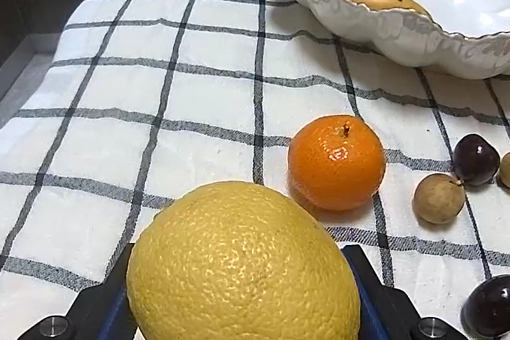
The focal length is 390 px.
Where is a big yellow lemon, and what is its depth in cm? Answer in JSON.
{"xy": [244, 296], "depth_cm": 7.6}
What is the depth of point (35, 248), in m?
0.17
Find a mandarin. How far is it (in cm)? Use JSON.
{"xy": [336, 162], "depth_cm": 16.9}
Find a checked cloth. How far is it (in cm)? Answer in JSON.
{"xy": [183, 76], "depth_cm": 25.9}
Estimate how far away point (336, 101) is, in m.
0.24
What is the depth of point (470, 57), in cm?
20.4
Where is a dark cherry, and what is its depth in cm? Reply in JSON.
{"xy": [475, 159], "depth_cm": 18.8}
